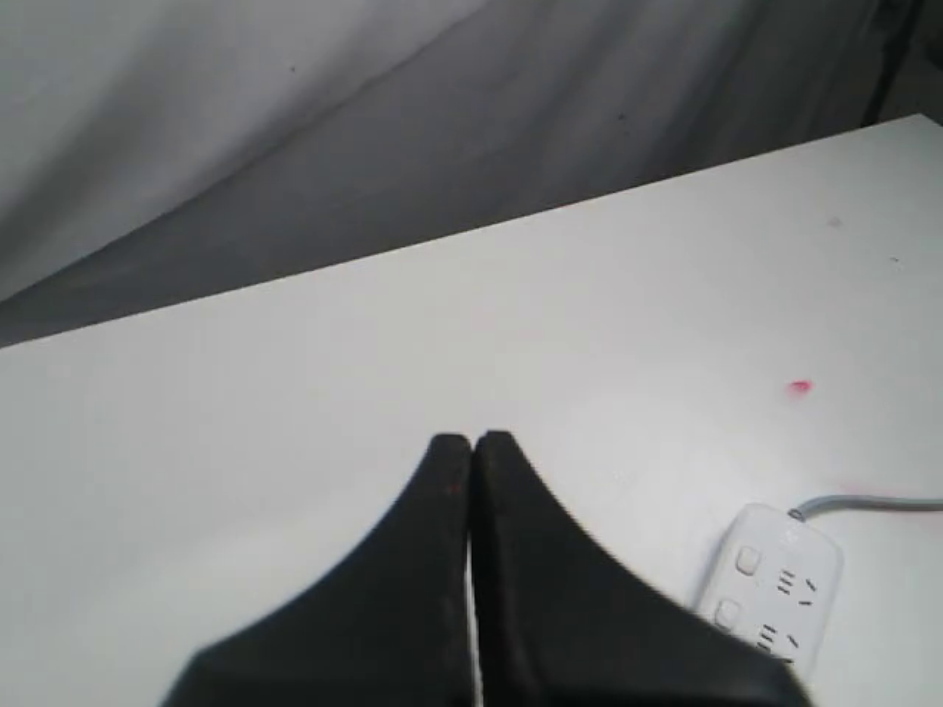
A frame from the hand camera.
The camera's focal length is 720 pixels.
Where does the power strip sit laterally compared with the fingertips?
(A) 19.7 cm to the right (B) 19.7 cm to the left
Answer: (A) 19.7 cm to the right
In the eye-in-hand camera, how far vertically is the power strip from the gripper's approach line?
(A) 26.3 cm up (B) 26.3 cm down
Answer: (B) 26.3 cm down
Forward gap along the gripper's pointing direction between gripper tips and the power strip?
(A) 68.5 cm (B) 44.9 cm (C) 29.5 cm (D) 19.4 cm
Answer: (C) 29.5 cm
